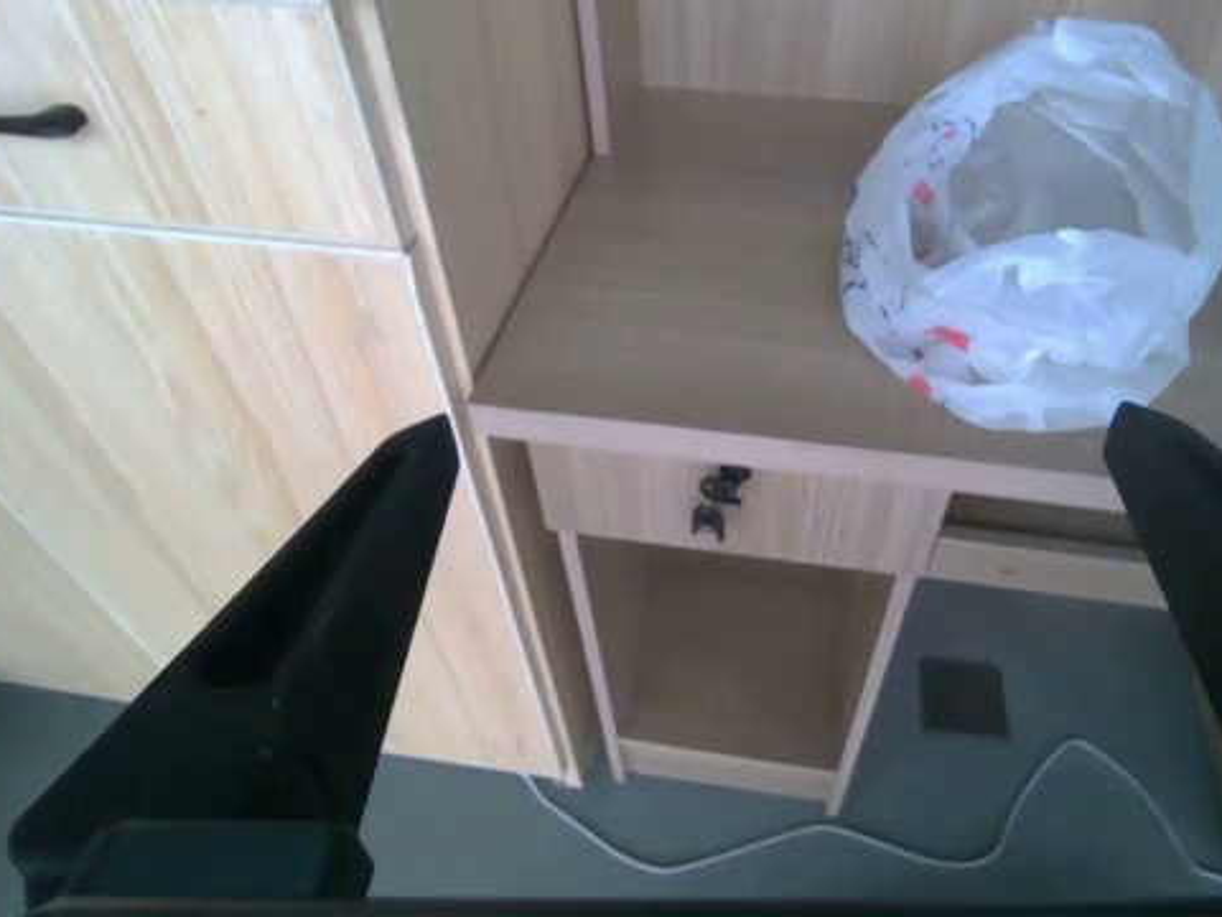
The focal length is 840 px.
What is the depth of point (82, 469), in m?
0.654
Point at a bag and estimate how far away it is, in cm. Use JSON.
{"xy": [1065, 294], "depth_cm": 46.1}
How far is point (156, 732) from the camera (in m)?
0.075
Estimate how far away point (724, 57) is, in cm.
77.9
